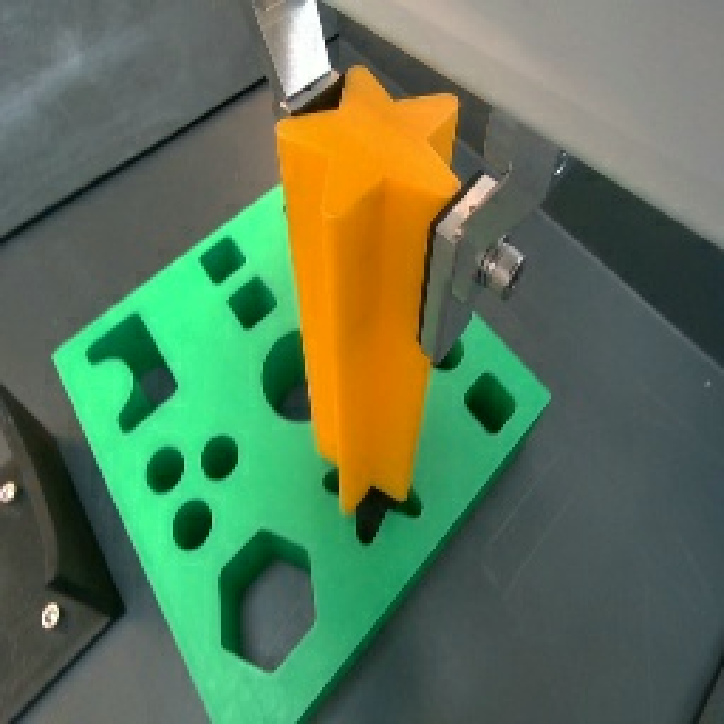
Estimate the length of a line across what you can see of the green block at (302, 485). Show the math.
Real size ≈ 24.4 cm
Edges: (96, 320), (414, 575)
Size in the image = √((414 − 96)² + (575 − 320)²) = 408 px
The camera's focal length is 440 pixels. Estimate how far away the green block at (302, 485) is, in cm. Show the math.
Distance = focal length × real size ÷ size in the image = 440 × 24.4 ÷ 408 = 26.3 cm
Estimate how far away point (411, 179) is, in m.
0.119
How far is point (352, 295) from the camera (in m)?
0.133
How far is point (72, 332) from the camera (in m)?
0.358
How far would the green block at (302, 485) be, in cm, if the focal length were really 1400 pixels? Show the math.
Distance = focal length × real size ÷ size in the image = 1400 × 24.4 ÷ 408 = 83.7 cm
